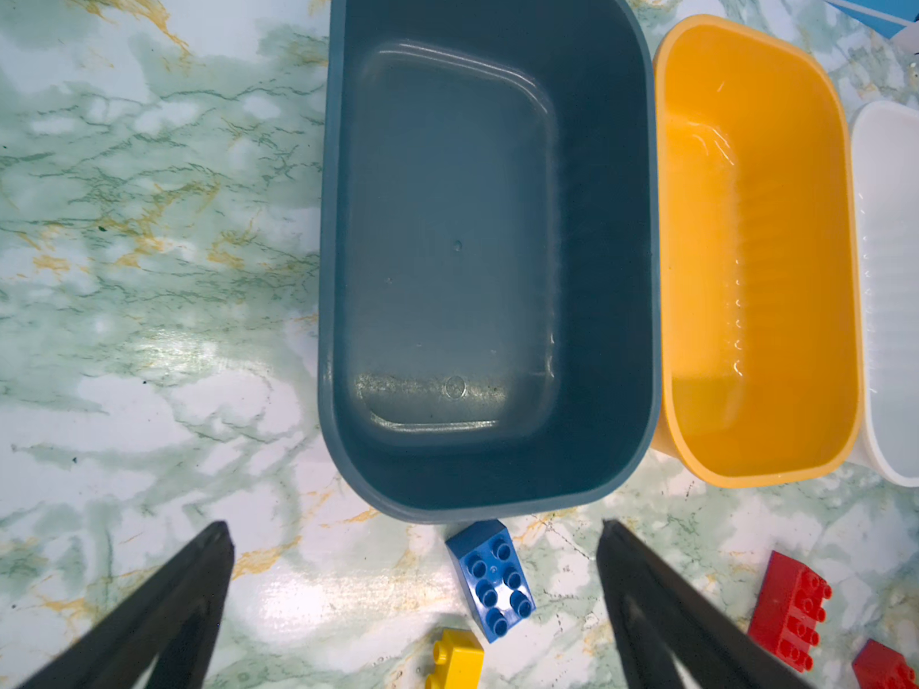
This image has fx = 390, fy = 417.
Right now, the small yellow lego at pixel [459, 654] is 6.4 in from the gripper tips.
Lining my fingers up with the blue lego at pixel [490, 572] takes a sideways move of 1.8 in to the right.
In the gripper's forward direction, the gap from the tips to the blue lego at pixel [490, 572] measures 2.7 in.
